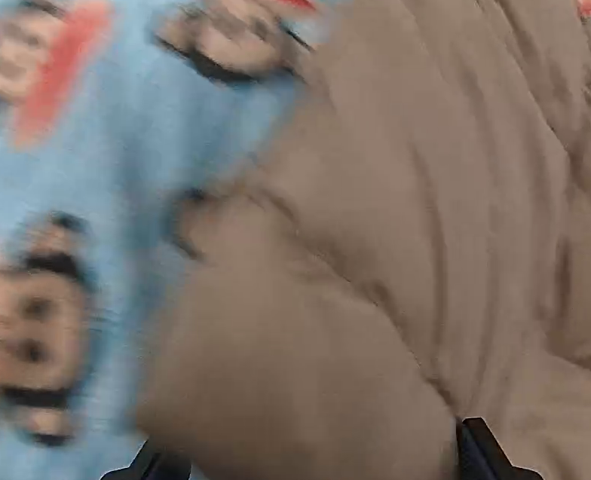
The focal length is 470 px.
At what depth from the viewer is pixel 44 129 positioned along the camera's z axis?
156 mm

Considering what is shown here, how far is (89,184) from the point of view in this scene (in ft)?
0.513

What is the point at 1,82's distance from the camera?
0.508 feet

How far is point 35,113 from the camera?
0.513 feet

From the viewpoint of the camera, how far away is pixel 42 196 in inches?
5.94
